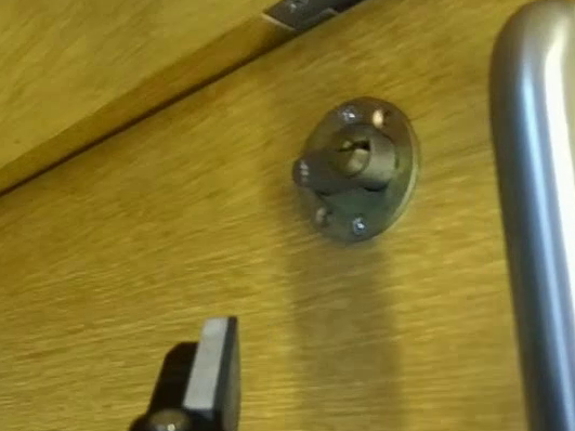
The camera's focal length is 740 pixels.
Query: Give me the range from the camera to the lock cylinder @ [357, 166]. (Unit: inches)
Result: about 8.8 inches
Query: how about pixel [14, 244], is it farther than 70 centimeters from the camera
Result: no
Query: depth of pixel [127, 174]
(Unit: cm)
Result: about 31.8 centimeters
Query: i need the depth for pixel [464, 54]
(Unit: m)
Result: about 0.212 meters
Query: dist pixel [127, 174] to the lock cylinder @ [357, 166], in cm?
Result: about 13.0 centimeters
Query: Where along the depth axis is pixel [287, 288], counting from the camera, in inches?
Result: about 9.9 inches
